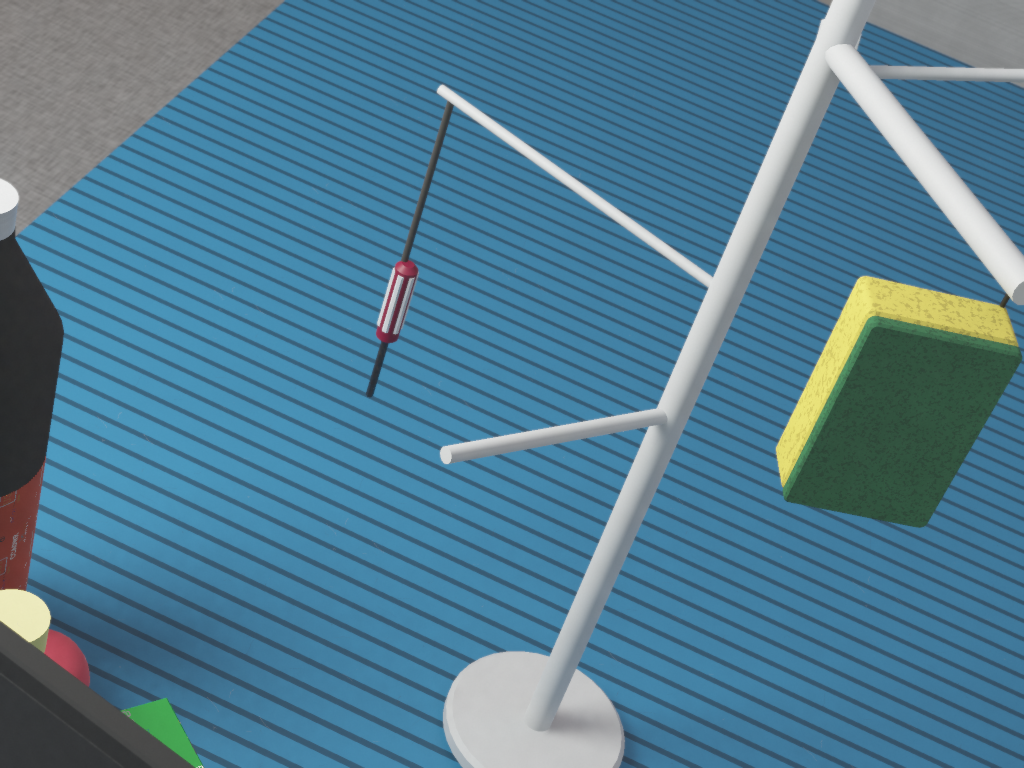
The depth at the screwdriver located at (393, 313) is 1007 mm.
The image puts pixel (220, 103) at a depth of 1503 mm.
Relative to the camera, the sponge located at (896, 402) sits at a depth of 676 mm.
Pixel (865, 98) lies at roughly 756 mm from the camera.
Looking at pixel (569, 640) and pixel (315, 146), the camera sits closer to pixel (569, 640).
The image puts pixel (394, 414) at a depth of 1272 mm.
